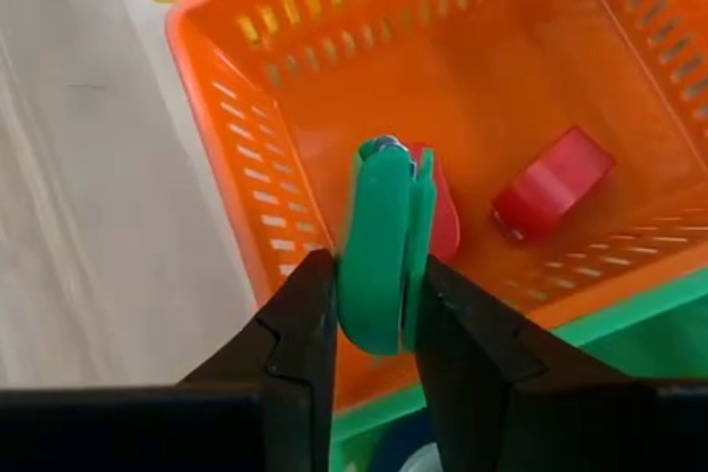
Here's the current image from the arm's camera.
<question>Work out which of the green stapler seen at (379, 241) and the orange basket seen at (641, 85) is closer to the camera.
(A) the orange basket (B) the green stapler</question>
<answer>(B) the green stapler</answer>
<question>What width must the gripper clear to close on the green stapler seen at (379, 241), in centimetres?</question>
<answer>1.5 centimetres.</answer>
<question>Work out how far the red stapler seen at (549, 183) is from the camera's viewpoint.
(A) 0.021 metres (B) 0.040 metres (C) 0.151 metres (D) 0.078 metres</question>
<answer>(C) 0.151 metres</answer>
